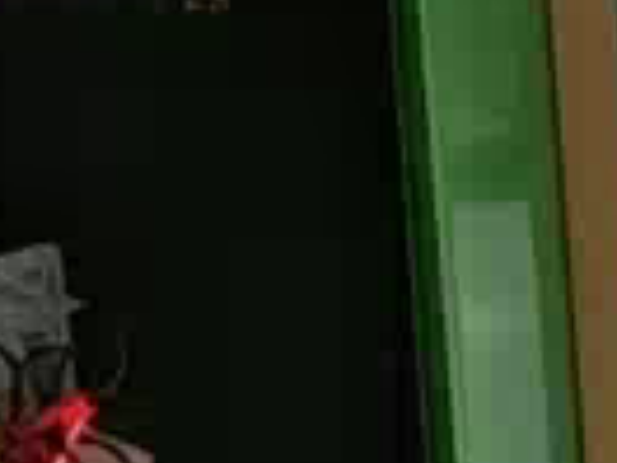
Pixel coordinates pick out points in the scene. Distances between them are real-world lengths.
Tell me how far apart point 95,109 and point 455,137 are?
0.888 meters

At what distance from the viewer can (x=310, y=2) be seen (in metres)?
1.261

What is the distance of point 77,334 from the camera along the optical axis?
4.331 feet

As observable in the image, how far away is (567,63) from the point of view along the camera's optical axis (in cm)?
45.2

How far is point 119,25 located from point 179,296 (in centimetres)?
35.3

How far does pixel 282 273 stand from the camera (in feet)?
4.264

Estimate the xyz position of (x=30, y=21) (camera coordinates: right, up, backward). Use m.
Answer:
(-0.352, 0.267, -1.280)

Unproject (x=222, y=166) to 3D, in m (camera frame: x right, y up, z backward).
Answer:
(-0.109, 0.084, -1.287)

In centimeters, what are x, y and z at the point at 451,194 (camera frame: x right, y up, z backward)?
(6.7, 1.8, -47.5)

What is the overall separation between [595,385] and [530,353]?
3.4 centimetres

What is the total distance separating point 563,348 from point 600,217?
0.077m

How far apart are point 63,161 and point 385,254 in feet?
1.406

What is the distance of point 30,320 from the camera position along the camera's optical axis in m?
0.924

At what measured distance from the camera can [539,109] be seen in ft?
1.535

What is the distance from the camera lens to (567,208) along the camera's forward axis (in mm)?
465

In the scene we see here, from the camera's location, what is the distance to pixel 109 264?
130.7cm

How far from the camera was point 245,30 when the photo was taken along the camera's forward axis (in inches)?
49.92
